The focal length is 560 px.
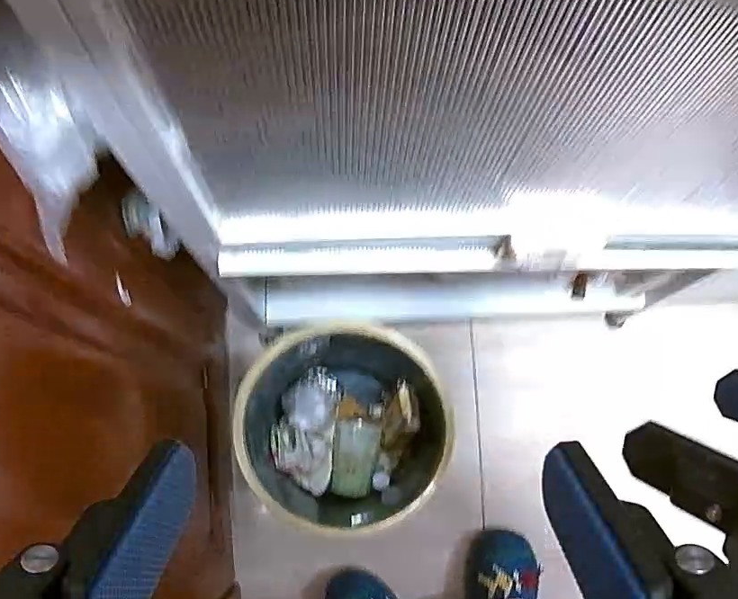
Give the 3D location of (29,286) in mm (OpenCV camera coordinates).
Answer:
(-157, -6, 224)

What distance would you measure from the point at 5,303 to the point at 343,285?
564mm

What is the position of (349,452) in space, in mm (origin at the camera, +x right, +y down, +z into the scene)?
(-25, 198, 701)

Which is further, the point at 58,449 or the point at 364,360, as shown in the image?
the point at 364,360

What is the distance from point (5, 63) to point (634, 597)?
0.725 feet

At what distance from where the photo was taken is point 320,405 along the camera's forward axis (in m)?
0.708

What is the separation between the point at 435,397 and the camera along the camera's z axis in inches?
24.17

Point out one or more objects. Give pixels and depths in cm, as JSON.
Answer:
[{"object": "trash", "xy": [347, 435], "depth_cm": 70.6}, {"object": "wooden cabinet", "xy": [27, 395], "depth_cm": 22.3}, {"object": "floor", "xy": [576, 395], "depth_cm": 83.5}]

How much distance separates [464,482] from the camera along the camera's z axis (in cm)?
79.4

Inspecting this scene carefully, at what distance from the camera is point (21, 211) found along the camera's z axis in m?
0.211

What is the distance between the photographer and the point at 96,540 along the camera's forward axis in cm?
7.5

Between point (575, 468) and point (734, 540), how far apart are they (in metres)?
0.085

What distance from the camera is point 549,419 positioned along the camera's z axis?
823 millimetres

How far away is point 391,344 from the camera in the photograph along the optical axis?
0.631 metres

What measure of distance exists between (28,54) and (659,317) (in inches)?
37.72

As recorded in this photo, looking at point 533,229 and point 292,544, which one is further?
point 292,544

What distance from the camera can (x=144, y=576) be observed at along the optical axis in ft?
0.273

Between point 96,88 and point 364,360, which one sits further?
point 364,360
